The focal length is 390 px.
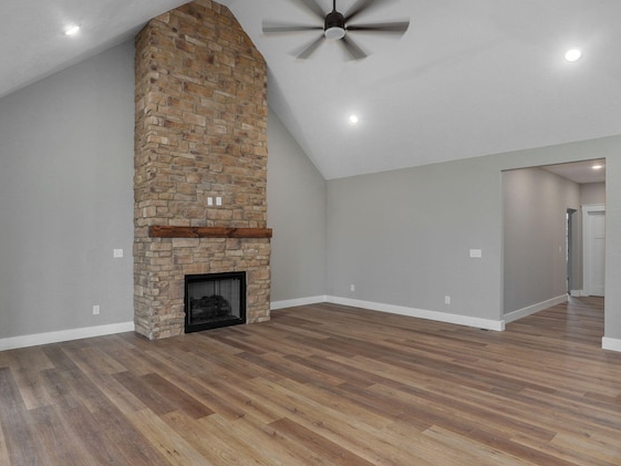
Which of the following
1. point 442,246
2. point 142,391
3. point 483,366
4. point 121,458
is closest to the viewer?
point 121,458

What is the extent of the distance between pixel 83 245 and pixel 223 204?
1837 mm

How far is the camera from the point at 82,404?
301 cm

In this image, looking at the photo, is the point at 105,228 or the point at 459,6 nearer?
the point at 459,6

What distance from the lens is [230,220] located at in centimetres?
566

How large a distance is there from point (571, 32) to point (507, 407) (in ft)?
11.5

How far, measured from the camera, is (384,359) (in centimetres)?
421

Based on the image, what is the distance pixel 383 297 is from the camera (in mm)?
6915

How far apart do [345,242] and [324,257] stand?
59 centimetres

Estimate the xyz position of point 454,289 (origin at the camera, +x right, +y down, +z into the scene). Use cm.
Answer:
(218, 86, 599)

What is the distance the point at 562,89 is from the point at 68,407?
18.4 feet

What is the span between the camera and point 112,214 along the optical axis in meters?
5.12

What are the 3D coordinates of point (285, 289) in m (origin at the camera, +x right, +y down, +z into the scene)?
(-0.46, 1.03, 7.12)

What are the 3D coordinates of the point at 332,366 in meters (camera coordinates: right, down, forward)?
(0.22, 1.35, 3.95)

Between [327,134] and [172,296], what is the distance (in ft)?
12.1

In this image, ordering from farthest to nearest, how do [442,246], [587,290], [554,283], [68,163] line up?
[587,290], [554,283], [442,246], [68,163]

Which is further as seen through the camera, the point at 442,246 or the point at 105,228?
the point at 442,246

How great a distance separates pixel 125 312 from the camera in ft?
17.1

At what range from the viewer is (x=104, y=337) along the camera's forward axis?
494cm

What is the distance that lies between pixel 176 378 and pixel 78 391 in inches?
31.2

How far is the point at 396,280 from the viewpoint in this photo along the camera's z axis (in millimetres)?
6724

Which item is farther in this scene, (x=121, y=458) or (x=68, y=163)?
(x=68, y=163)

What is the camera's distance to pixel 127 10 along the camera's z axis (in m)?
4.01
